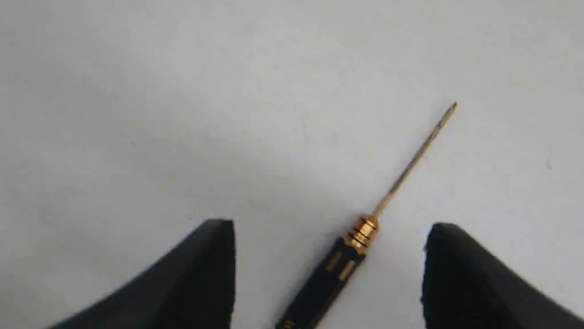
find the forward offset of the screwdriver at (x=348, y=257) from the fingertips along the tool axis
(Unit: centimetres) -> 13.6 cm
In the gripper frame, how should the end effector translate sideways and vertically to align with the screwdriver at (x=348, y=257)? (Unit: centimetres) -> right 1.3 cm, down 9.1 cm
